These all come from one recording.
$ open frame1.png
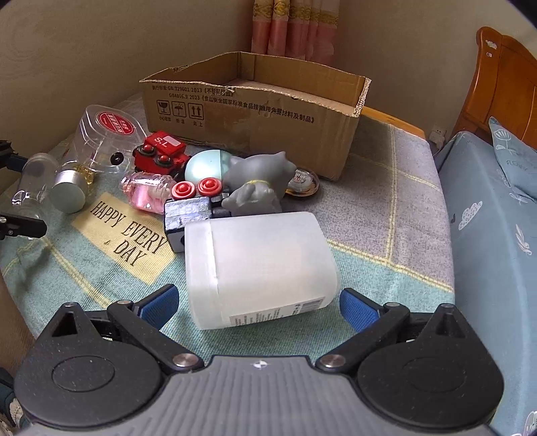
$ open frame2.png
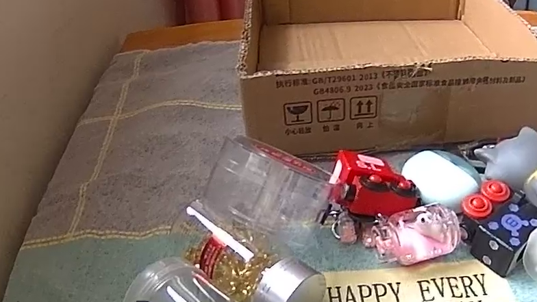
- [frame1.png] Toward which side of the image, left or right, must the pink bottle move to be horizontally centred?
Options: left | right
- right
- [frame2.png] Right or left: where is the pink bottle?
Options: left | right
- right
